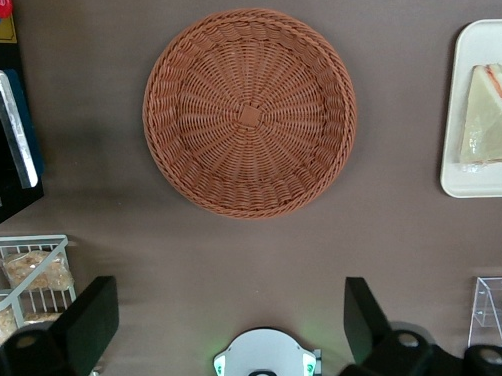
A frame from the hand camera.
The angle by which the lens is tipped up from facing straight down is 22°.
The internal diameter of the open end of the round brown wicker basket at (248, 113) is 274 millimetres.
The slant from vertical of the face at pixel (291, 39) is 28°.
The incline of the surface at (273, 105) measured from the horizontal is 2°.
